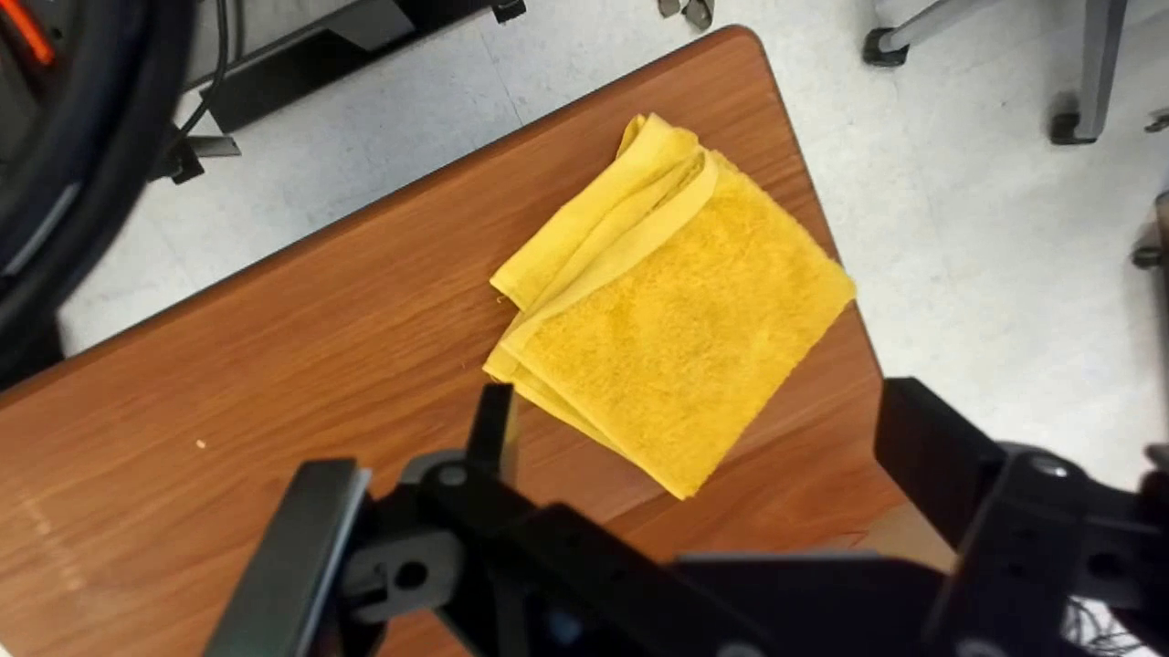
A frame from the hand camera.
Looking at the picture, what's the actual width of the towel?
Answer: 17.8 centimeters
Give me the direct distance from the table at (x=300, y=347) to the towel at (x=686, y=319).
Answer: 23.2 centimeters
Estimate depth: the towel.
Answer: 41.1 centimeters
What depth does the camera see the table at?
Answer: 39.9 centimeters
